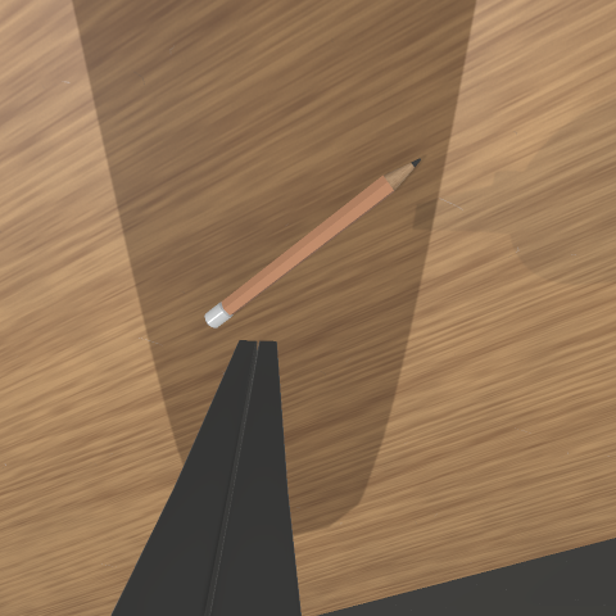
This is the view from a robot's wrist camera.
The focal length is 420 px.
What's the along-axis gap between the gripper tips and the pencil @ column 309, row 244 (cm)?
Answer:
8.1 centimeters
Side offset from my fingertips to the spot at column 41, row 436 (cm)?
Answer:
14.5 centimeters left
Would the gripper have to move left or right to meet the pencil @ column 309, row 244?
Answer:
Right
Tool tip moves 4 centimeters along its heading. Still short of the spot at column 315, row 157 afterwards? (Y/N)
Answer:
Y
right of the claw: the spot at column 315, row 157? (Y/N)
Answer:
Y
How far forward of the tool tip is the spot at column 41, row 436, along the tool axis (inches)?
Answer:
3.3 inches
